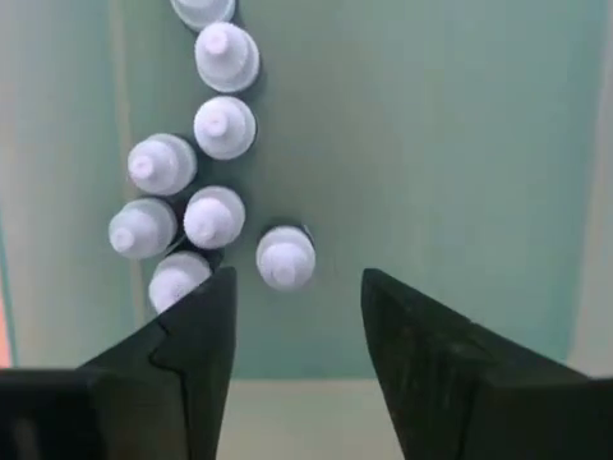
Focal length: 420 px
Suppose a sheet of paper hides the photo's right half. Would most of the white-capped bottle at (142,229) be hidden?
Answer:
No.
To push the white-capped bottle at (142,229) off the farther of the photo's left and right edges, which side of it do I poke, left or right?
Answer:
Left.
